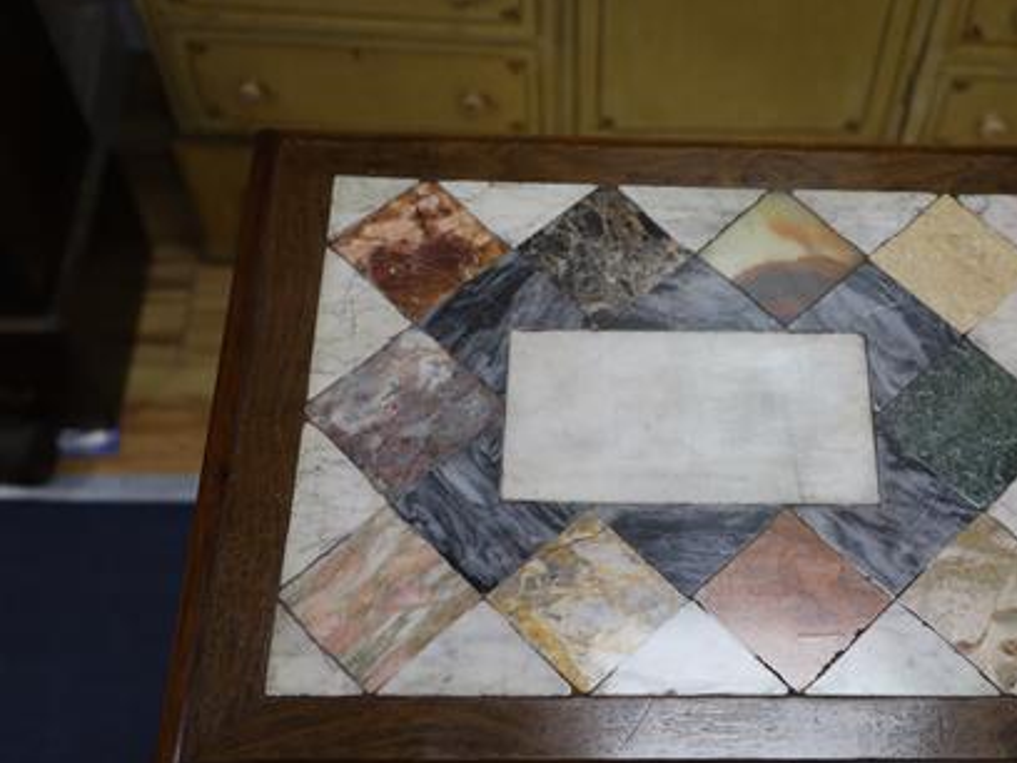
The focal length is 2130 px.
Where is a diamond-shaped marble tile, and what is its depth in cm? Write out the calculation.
Location: (377, 599)
Edge pixels: (302, 624), (454, 572)
Size in the image = √((454 - 302)² + (624 - 572)²) = 161 px
True size ≈ 10.0 cm
Depth = focal length × true size / size in the image = 2130 × 10.0 / 161 = 132.3 cm
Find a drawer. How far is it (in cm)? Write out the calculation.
Location: (355, 86)
Edge pixels: (183, 78), (537, 95)
Size in the image = √((537 - 183)² + (95 - 78)²) = 354 px
True size ≈ 29.9 cm
Depth = focal length × true size / size in the image = 2130 × 29.9 / 354 = 179.9 cm
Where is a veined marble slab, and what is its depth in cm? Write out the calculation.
Location: (686, 417)
Edge pixels: (507, 412), (871, 422)
Size in the image = √((871 - 507)² + (422 - 412)²) = 364 px
True size ≈ 24.1 cm
Depth = focal length × true size / size in the image = 2130 × 24.1 / 364 = 141.0 cm
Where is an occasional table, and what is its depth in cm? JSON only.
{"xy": [676, 494], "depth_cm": 137.6}
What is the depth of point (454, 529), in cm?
135.2
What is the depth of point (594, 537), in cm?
135.5
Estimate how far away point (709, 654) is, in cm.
131.4
